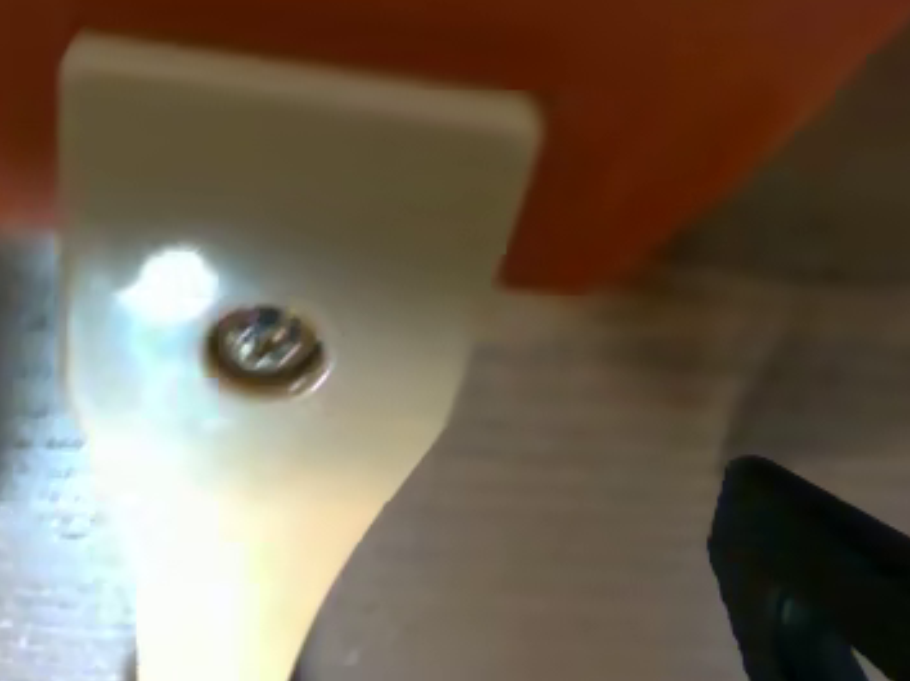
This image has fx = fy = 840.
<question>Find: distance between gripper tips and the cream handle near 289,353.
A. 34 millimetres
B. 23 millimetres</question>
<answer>A.</answer>
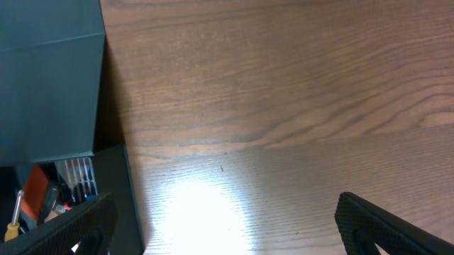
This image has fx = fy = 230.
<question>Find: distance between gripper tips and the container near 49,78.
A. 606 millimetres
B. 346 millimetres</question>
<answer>B.</answer>
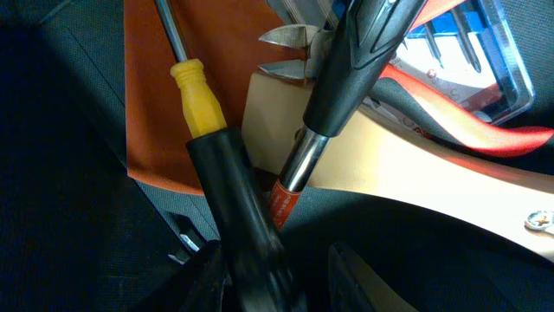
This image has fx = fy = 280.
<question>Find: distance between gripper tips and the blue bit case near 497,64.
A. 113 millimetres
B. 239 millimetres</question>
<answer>A.</answer>
